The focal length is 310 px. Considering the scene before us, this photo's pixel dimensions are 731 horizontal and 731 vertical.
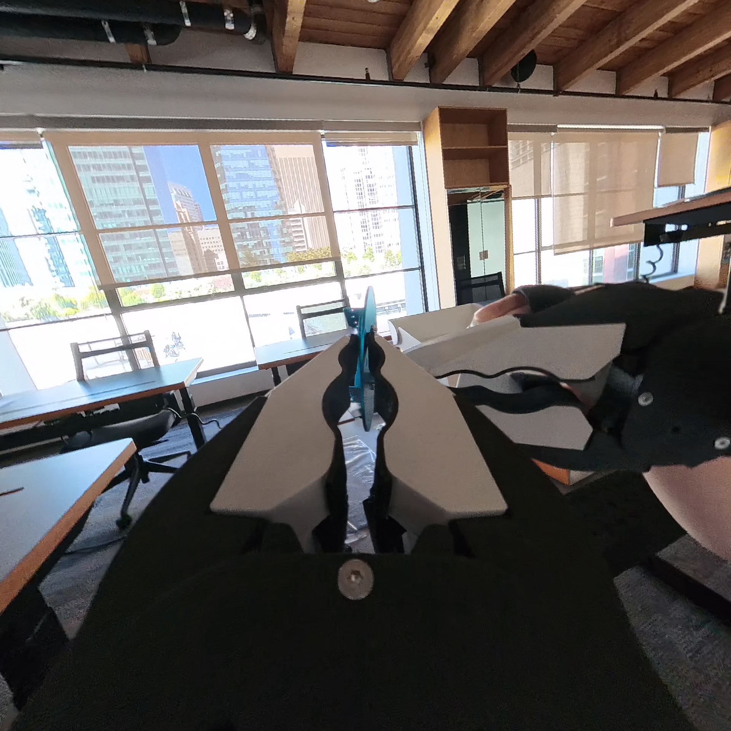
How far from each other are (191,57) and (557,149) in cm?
463.9

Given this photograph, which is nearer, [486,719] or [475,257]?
[486,719]

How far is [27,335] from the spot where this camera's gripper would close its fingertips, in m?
4.392

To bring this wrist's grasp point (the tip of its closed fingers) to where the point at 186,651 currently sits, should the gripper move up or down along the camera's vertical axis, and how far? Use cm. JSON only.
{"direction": "down", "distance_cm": 5.4}

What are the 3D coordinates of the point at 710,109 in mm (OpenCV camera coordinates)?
(5546, -4121, 4929)

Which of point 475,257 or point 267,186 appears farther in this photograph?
point 475,257

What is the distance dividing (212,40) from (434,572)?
4273 millimetres

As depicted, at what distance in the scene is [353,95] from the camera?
3280 millimetres

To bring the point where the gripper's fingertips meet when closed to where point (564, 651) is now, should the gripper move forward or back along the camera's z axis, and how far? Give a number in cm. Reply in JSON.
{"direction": "back", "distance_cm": 11.0}

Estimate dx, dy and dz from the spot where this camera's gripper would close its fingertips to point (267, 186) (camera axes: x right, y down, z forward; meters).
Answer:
(-1.099, -1.991, 3.289)

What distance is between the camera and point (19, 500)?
1.965 feet

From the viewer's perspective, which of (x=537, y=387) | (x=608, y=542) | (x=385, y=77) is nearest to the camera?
(x=537, y=387)

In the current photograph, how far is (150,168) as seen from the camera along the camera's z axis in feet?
10.025

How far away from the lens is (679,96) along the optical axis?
15.652 ft

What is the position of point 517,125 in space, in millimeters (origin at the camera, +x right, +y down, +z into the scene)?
(2005, -3164, 4042)

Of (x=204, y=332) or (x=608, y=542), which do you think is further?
(x=204, y=332)

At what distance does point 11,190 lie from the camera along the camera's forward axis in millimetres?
2747

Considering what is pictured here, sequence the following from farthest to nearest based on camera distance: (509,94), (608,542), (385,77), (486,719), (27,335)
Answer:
(509,94) → (385,77) → (27,335) → (608,542) → (486,719)

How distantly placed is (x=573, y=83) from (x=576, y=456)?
5884 mm

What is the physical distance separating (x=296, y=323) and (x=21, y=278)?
2582 mm

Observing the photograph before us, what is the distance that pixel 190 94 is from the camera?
2.808m

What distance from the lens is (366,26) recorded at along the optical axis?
2.988 metres

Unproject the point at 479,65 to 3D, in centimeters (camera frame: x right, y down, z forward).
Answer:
(137.7, -360.8, 369.0)

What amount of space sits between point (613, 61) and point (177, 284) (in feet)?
20.759

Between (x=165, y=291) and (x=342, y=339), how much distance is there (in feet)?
12.830

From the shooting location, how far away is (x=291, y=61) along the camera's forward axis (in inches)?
112.83

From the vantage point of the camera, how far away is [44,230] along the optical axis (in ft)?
9.469
